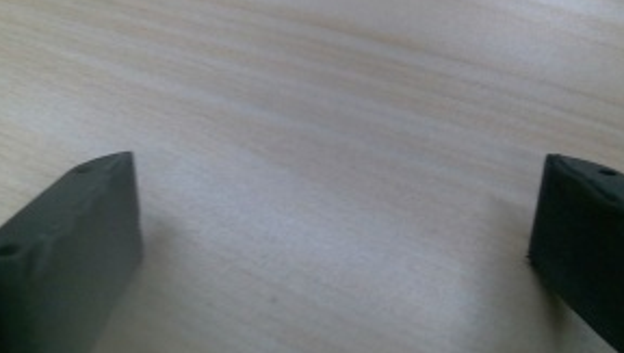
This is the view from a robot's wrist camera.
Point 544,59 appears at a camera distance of 13.6 cm.
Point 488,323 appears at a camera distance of 10.4 cm.
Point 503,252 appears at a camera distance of 11.1 cm.
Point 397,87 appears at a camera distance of 12.9 cm.
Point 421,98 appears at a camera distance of 12.8 cm.
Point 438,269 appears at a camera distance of 10.9 cm.
